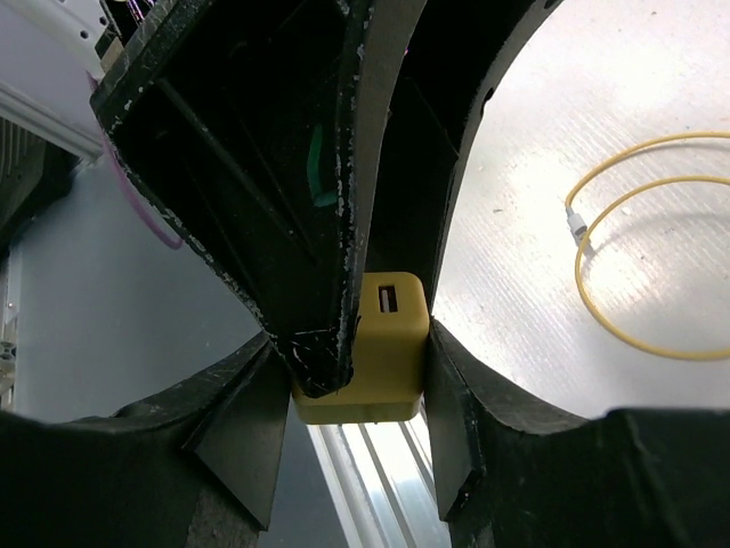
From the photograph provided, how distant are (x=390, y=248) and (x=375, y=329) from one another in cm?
3.8

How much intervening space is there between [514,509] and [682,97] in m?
0.330

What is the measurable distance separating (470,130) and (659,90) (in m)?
0.243

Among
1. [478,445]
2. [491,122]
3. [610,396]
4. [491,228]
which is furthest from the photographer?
[491,122]

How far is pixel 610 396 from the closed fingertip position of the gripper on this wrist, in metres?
0.183

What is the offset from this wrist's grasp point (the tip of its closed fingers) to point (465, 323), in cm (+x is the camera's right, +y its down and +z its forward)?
(6.9, 1.8, 16.3)

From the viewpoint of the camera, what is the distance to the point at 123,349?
50.4 cm

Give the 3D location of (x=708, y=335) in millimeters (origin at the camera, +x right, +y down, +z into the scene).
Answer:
(182, 34, 240)

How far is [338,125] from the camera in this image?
0.082 meters

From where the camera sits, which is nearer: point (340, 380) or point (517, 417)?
point (517, 417)

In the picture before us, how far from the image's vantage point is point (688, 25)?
0.303m

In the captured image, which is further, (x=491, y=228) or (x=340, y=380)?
(x=491, y=228)

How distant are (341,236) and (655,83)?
1.018 ft

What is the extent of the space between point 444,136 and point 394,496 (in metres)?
0.250

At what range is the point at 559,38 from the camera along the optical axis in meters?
0.352

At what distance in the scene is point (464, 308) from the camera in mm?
316

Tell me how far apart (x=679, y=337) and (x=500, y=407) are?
0.746 ft

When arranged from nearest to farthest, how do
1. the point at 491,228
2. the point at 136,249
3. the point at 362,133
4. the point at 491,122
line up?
the point at 362,133 < the point at 491,228 < the point at 491,122 < the point at 136,249

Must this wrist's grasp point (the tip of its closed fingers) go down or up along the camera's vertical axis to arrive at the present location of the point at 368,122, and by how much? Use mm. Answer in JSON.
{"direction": "up", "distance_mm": 47}

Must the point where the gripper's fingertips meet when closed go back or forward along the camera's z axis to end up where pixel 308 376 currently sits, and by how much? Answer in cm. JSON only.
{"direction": "back", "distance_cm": 3.8}

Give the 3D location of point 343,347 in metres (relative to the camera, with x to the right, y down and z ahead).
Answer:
(-0.007, 0.018, 0.105)

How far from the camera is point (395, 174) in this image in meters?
0.141

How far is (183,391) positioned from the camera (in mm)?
86

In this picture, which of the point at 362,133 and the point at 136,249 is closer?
the point at 362,133

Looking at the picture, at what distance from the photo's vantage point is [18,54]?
1.942 ft

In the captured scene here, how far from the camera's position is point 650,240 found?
10.64 inches

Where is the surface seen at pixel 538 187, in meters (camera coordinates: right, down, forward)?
(0.117, -0.060, 0.319)
